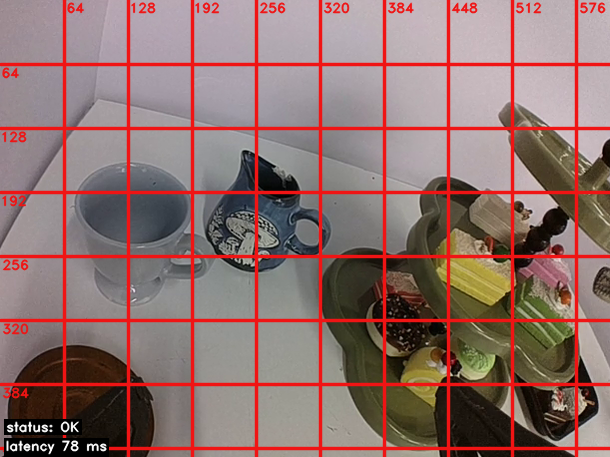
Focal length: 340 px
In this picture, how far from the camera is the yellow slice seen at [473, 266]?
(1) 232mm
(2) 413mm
1
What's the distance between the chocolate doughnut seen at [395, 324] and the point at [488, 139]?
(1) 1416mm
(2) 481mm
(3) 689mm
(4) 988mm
2
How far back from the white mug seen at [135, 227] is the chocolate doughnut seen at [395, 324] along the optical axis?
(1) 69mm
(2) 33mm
1
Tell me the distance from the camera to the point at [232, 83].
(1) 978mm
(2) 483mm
2
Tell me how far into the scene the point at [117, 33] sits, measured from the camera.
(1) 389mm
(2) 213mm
1
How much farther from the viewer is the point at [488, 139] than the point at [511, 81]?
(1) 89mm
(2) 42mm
1
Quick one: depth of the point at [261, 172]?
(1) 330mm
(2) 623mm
1
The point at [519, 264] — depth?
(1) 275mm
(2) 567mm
1
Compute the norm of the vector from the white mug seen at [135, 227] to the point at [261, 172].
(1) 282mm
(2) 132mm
2
